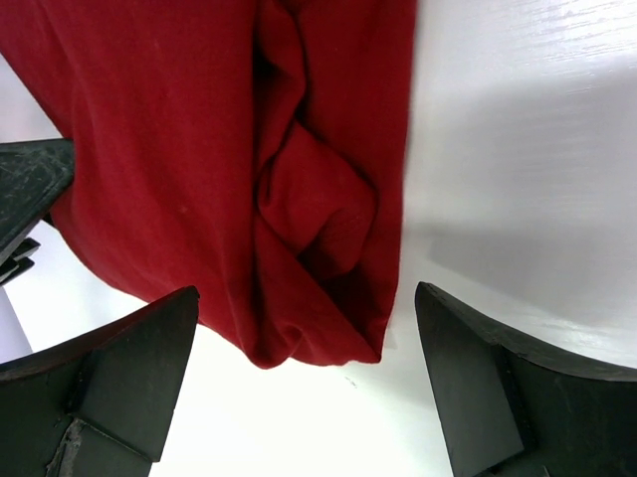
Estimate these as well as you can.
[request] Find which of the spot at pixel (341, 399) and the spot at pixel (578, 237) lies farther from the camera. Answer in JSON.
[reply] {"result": "spot at pixel (341, 399)"}
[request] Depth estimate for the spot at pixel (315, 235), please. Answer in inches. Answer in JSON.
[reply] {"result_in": 5.8}
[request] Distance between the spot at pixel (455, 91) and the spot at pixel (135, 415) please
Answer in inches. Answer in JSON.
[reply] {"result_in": 5.3}
